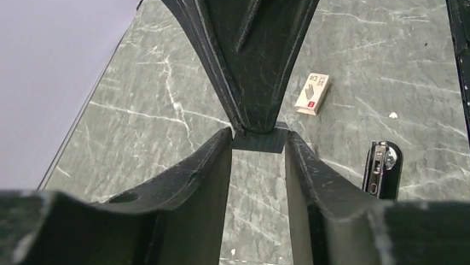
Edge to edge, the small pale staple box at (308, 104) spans 0.032 m.
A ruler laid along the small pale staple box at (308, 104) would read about 0.057 m.
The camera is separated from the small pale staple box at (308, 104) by 0.433 m.
